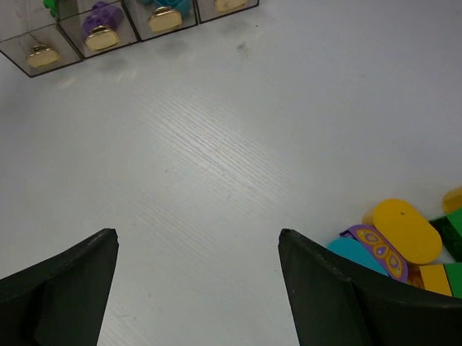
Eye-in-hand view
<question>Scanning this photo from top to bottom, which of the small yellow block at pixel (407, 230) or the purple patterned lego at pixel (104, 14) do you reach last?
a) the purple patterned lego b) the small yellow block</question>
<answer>b</answer>
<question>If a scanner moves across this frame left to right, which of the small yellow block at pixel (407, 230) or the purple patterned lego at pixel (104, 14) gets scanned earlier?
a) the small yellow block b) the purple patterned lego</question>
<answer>b</answer>
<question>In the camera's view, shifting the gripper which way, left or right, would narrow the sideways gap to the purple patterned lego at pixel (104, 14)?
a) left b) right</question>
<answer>a</answer>
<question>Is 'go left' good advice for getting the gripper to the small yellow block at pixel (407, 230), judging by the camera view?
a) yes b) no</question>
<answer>b</answer>
